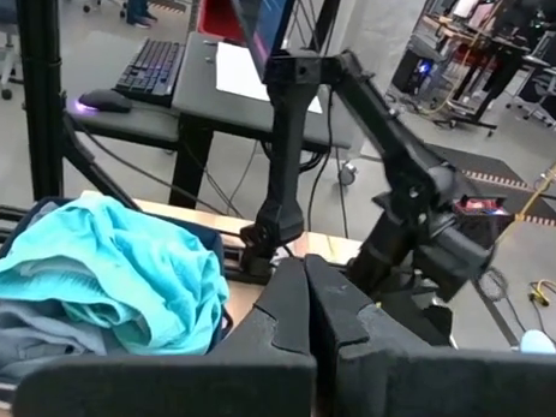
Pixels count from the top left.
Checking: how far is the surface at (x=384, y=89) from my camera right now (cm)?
Looks like 239.0 cm.
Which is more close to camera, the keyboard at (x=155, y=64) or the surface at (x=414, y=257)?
Going with the surface at (x=414, y=257).
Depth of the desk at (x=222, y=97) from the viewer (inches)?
Roughly 38.1 in from the viewpoint.
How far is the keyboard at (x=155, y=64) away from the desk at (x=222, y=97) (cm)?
They're about 30.2 cm apart.
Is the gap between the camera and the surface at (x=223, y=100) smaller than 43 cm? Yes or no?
No.
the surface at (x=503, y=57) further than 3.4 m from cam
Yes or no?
Yes.
